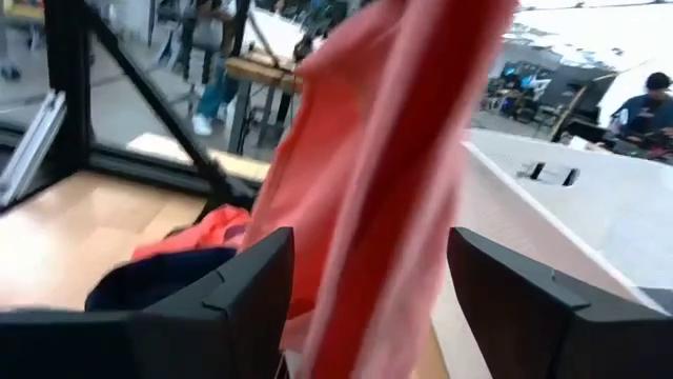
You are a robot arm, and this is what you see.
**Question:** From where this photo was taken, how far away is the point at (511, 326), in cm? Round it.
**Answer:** Around 7 cm

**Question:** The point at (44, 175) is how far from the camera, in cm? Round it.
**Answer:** Around 45 cm

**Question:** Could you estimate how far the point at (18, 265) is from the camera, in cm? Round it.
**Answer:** Around 33 cm

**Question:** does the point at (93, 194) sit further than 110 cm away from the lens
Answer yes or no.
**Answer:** No

